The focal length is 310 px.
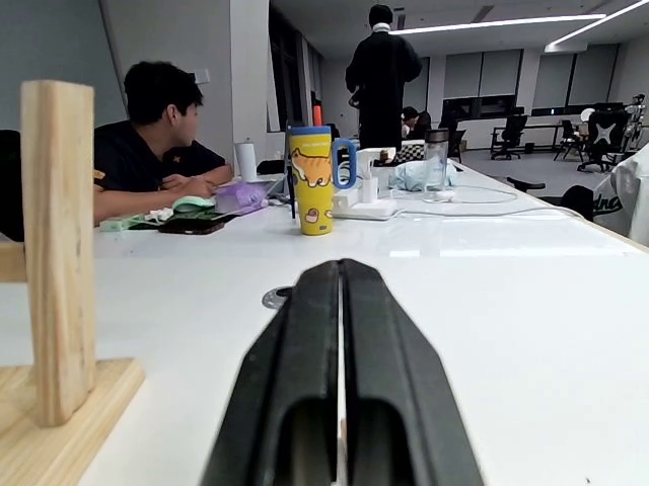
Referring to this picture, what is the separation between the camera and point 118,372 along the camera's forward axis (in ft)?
0.848

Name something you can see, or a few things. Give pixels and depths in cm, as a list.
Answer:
- yellow mug (311, 180): 59.7 cm

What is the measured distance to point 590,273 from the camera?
15.80 inches

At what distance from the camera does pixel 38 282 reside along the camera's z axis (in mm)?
189

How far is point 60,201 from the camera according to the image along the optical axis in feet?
0.601

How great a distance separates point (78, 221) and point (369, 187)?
63.5 cm

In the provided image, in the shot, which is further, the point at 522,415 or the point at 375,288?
the point at 522,415

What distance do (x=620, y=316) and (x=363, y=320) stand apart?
38.1cm

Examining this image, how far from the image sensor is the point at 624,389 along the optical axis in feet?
0.754

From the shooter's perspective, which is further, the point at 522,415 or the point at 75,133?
the point at 522,415

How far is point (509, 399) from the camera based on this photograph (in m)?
0.230

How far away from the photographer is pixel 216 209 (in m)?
0.867

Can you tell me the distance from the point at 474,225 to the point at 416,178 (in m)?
0.400

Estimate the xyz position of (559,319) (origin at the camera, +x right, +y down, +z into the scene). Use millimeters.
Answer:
(234, 63, 316)

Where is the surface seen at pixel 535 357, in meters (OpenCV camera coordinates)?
(0.179, 0.087, 0.269)

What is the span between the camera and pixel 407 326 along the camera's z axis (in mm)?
69

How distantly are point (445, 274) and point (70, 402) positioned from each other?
1.345 feet

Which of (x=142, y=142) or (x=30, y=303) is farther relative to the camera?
(x=142, y=142)
